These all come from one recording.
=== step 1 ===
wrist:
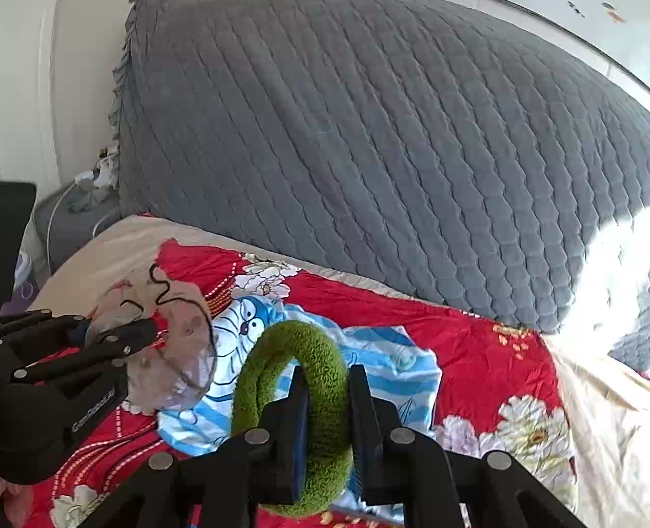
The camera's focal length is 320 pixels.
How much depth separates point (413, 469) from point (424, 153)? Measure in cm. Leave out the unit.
46.4
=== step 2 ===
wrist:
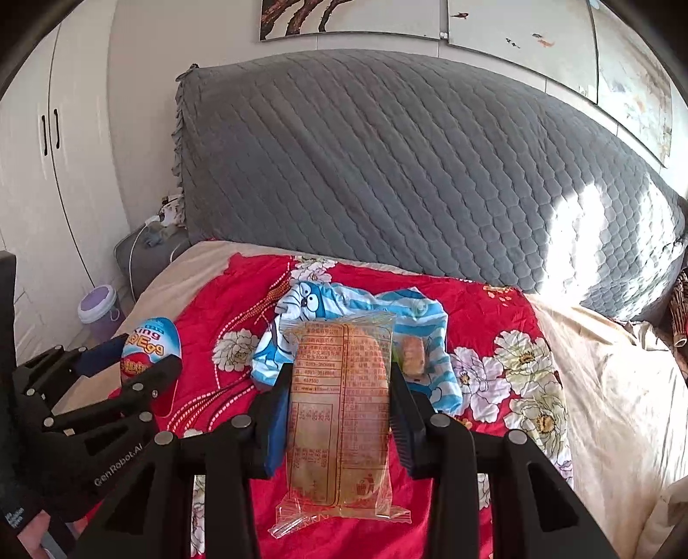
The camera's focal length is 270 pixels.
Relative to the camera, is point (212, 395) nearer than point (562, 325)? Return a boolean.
True
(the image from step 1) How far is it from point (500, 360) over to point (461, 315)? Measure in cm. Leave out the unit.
12.2
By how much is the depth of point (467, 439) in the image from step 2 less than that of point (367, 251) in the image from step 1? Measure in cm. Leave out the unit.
56.4
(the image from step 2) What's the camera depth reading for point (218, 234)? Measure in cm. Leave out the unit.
78.5
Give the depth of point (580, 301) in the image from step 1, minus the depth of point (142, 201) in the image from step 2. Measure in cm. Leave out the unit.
-59.2
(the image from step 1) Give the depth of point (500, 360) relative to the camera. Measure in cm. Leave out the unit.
44.5
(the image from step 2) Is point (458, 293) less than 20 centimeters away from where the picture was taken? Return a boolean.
False
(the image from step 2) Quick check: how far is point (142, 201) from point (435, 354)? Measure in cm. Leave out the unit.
156.9
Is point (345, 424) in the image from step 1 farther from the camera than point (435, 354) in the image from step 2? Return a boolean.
False
